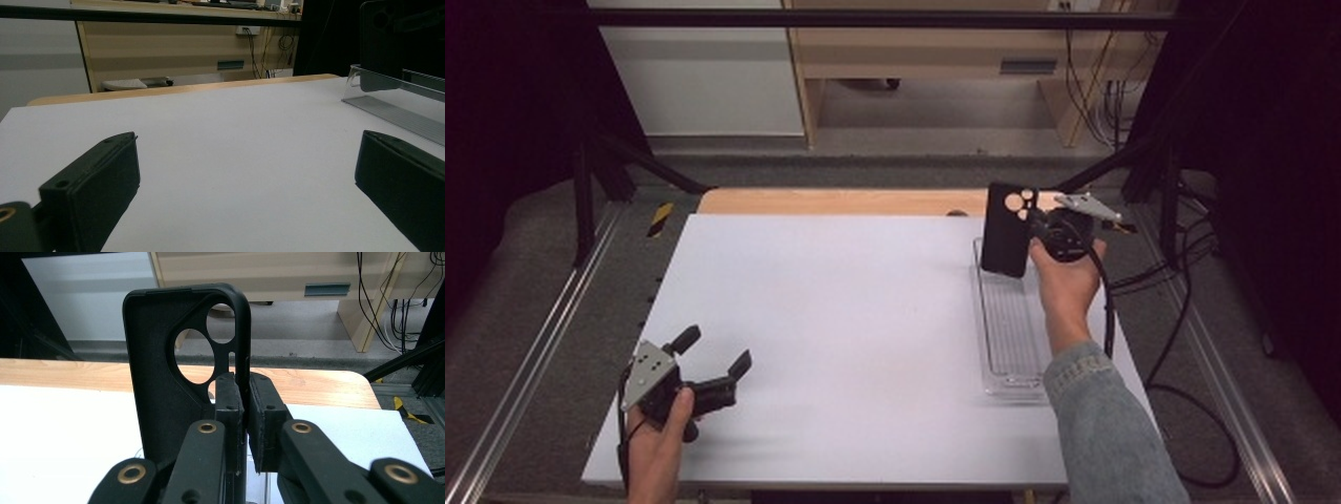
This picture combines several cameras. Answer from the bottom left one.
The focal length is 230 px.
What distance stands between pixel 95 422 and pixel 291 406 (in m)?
0.255

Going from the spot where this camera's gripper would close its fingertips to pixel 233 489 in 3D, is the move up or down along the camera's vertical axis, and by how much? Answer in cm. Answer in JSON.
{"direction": "down", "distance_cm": 3.9}

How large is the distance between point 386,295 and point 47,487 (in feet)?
4.731

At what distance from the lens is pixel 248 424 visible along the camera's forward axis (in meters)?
0.092

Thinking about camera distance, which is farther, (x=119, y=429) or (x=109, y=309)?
(x=109, y=309)

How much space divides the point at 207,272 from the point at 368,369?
103.0 centimetres

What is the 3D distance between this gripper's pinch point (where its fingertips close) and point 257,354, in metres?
1.374

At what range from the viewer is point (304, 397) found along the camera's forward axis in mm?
322

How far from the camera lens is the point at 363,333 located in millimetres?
1322

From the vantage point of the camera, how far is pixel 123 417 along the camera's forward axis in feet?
0.988

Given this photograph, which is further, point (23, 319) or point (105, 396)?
point (23, 319)

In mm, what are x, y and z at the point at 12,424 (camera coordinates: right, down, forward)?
(-287, 64, 310)

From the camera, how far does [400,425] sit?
0.251 m

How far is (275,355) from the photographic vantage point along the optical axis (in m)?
1.428

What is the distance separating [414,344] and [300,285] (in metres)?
0.766

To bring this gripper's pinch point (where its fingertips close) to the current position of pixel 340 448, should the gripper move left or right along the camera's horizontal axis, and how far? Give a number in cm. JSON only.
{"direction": "right", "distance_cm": 11.6}

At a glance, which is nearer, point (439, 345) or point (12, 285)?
point (439, 345)

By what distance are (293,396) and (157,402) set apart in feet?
0.796

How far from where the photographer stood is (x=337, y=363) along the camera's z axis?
1.316 m

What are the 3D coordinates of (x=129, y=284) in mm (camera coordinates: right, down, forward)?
(-534, -543, 1314)

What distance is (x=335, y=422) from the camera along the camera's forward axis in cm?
26.3

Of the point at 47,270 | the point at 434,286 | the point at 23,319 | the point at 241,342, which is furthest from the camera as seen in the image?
the point at 47,270

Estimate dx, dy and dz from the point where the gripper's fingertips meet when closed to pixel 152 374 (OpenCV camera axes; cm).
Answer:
(-4.5, -0.8, 0.7)

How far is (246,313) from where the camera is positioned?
3.56 inches

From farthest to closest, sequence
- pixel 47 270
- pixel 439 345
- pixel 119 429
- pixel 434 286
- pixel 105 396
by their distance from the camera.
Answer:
pixel 47 270, pixel 434 286, pixel 439 345, pixel 105 396, pixel 119 429

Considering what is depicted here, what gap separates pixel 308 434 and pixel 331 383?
30.8cm

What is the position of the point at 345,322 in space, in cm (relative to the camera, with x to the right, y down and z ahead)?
(86.4, -38.2, 158.0)
